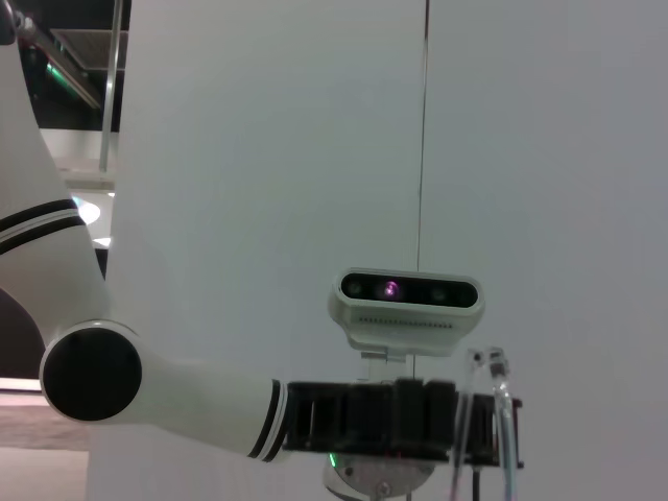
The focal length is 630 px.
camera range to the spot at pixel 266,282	78.0 cm
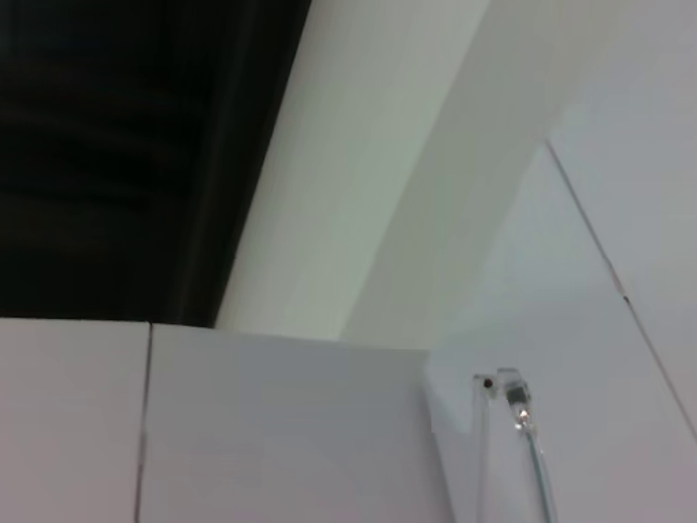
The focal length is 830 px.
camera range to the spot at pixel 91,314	317.7 cm
